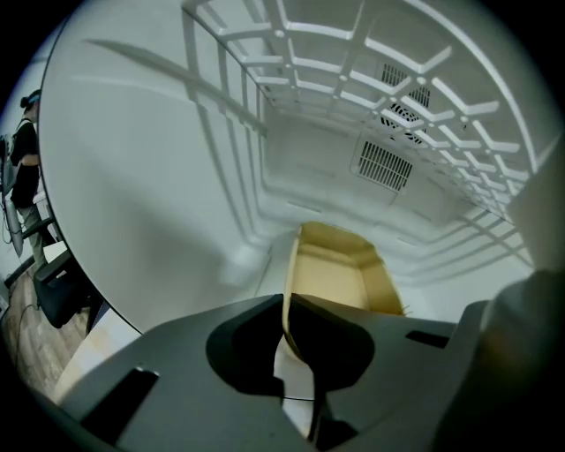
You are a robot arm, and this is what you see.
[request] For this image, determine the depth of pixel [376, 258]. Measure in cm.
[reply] About 15.9 centimetres from the camera.
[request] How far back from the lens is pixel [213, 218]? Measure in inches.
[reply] 4.3 inches or so.
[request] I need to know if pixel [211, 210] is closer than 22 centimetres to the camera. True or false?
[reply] True.
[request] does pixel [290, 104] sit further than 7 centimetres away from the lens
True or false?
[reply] True.
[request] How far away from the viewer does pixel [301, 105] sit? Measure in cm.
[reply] Somewhere near 14.8 centimetres.
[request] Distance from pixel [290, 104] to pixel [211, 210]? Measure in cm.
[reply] Looks like 17.9 centimetres.
